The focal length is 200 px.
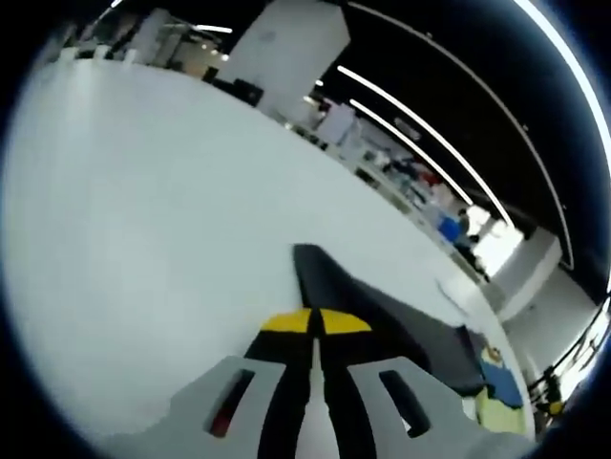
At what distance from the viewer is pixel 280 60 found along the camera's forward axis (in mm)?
1794

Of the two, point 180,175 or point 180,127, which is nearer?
point 180,175

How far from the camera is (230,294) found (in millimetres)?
103

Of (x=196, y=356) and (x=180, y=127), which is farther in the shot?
(x=180, y=127)

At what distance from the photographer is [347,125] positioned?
201.8 centimetres

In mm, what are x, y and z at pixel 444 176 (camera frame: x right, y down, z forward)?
(3918, -1428, 5071)

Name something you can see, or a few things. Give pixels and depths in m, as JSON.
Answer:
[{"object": "grey sleeve", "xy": [383, 305], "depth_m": 0.178}]

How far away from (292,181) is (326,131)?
2.01 m

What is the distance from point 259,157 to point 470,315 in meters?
0.59

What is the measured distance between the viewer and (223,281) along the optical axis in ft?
0.35

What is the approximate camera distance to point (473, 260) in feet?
6.79

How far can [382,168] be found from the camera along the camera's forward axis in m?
5.49

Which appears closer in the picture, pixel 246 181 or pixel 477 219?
pixel 246 181

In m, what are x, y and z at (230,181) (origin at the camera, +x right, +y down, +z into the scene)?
(-0.089, -0.046, 0.201)

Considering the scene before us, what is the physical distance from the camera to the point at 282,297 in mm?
123

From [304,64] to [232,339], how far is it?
2902 millimetres

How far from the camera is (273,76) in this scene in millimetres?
1891

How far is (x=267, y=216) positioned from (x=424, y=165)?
20.629 ft
